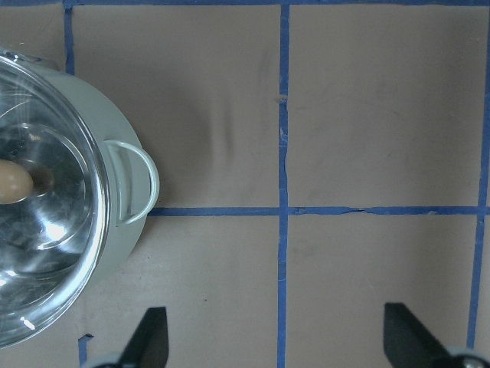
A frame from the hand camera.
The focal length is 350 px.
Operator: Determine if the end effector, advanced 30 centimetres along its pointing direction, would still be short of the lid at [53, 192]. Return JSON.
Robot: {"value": false}
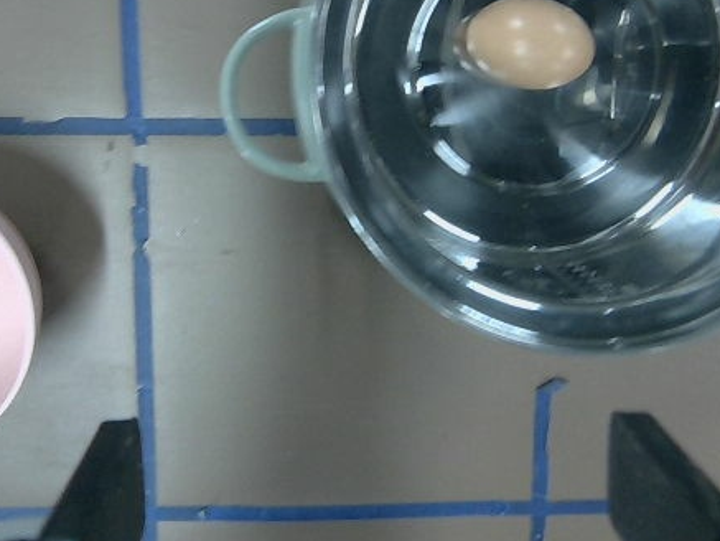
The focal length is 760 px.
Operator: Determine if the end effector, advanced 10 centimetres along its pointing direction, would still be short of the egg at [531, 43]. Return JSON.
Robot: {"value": true}
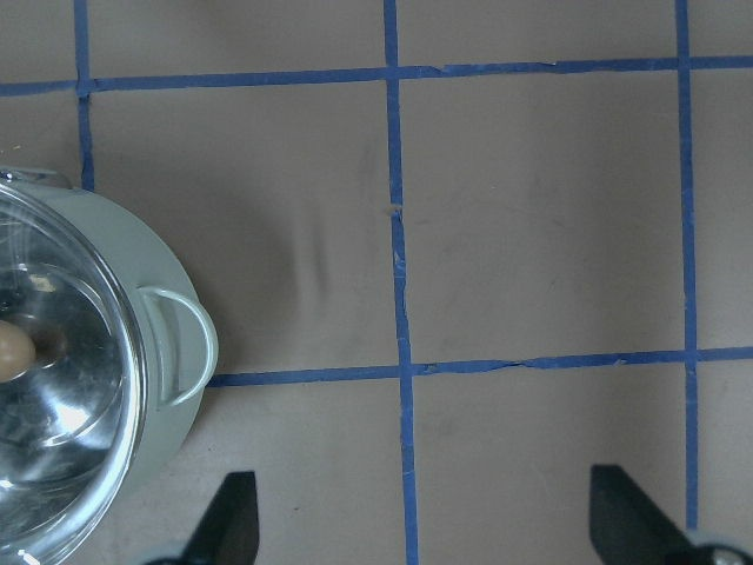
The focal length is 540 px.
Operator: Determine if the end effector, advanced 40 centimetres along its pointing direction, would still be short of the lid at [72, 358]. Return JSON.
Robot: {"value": false}
